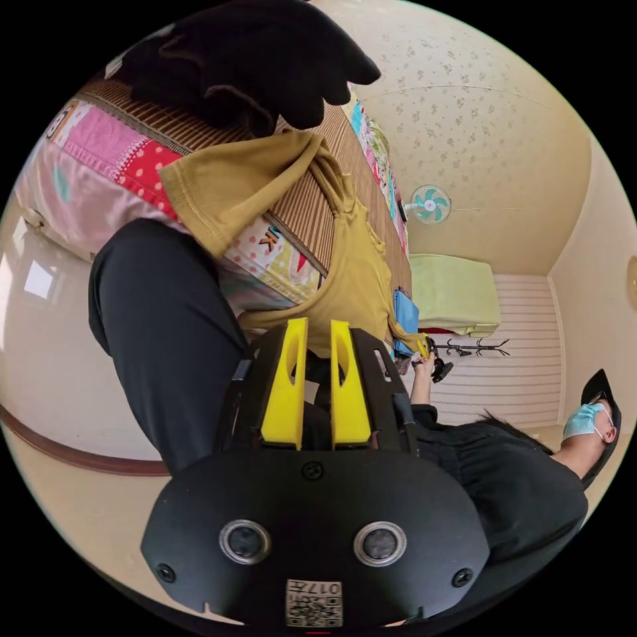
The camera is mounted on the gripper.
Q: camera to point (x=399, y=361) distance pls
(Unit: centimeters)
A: Its depth is about 124.4 centimeters.
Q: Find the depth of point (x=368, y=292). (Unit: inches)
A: Approximately 26.2 inches.
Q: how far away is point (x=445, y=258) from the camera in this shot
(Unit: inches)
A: Maybe 98.4 inches.
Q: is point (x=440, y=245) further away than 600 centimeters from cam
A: Nope.
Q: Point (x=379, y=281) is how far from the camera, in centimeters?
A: 79.2 centimeters, roughly.
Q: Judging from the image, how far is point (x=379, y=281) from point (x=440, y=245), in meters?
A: My estimate is 2.429 meters.
